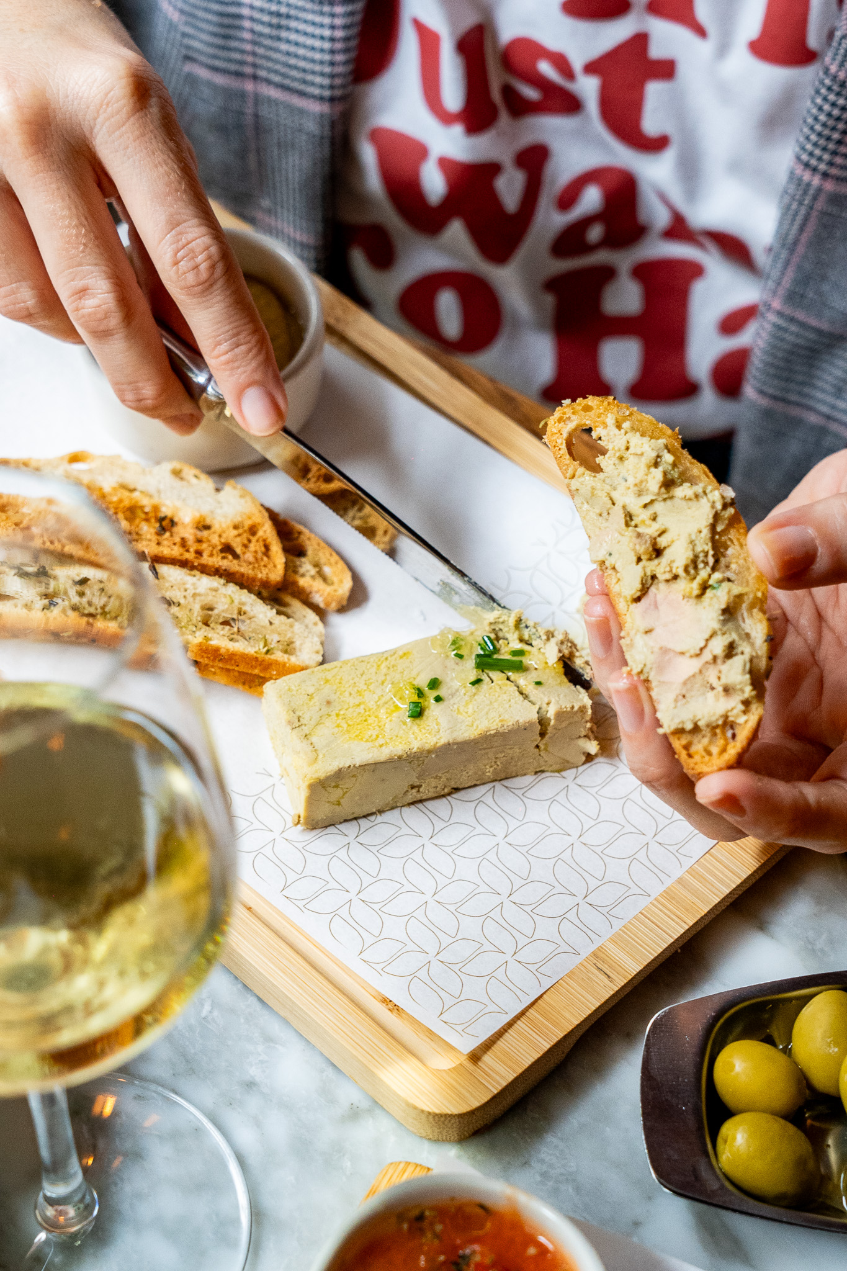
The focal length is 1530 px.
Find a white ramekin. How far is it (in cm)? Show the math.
Pixel: (213, 434)
Endpoints: (145, 459), (313, 281)
Size in pixels = sqrt((313 - 145)**2 + (459 - 281)**2) = 245 px
Actual size ~ 7.8 cm
Depth = focal length * actual size / size in pixels = 1530 * 7.8 / 245 = 48.7 cm
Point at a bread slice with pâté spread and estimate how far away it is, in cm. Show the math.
Pixel: (672, 576)
Endpoints: (607, 397), (741, 755)
Size in pixels = sqrt((741 - 607)**2 + (755 - 397)**2) = 382 px
Actual size ~ 9.7 cm
Depth = focal length * actual size / size in pixels = 1530 * 9.7 / 382 = 38.9 cm
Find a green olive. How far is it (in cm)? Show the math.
Pixel: (769, 1158)
Endpoints: (723, 1125), (814, 1191)
Size in pixels = sqrt((814 - 723)**2 + (1191 - 1125)**2) = 112 px
Actual size ~ 2.7 cm
Depth = focal length * actual size / size in pixels = 1530 * 2.7 / 112 = 36.9 cm
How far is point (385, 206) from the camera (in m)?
0.555
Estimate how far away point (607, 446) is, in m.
0.407
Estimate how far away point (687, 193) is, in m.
0.531
